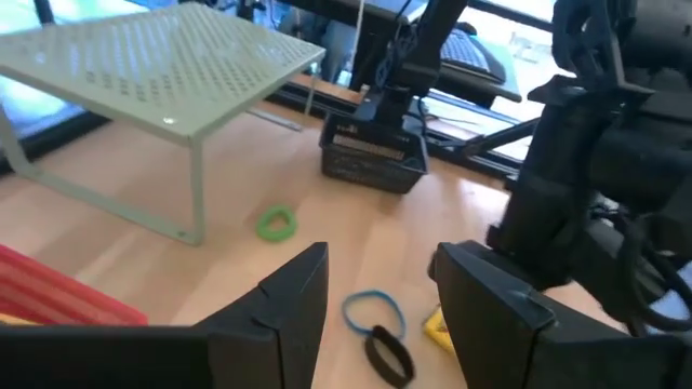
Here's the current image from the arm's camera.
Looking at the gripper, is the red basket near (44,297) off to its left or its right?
Easy: left.
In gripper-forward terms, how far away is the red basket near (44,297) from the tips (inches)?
Close to 4.1 inches.
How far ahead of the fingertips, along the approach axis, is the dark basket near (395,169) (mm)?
359 millimeters from the fingertips.
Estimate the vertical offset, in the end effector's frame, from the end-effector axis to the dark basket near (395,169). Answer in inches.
Move the gripper 2.7 inches down.
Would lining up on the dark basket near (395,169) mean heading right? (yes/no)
yes
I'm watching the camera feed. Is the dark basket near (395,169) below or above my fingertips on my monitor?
The dark basket near (395,169) appears above the fingertips in the picture.
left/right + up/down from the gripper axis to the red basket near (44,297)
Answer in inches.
It's 8.7 inches left and 3.6 inches down in the gripper's frame.
